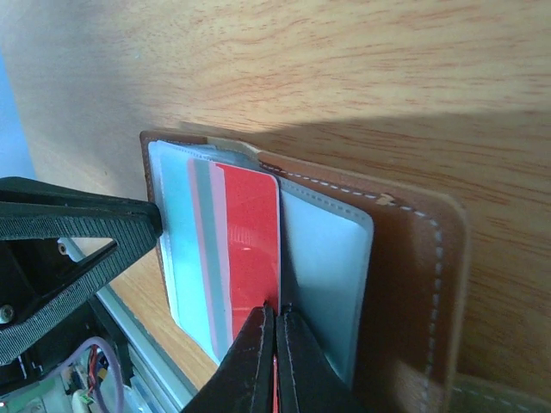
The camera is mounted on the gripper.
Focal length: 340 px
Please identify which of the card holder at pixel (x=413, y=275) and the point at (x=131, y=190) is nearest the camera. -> The card holder at pixel (x=413, y=275).
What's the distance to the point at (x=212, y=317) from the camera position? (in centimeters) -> 13.1 cm.
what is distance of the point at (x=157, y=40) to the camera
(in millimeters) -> 139 mm.
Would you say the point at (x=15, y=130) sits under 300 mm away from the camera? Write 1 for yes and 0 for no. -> 0
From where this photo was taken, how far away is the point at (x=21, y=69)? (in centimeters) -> 38.2 cm.
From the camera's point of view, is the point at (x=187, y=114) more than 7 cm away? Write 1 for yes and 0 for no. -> 1
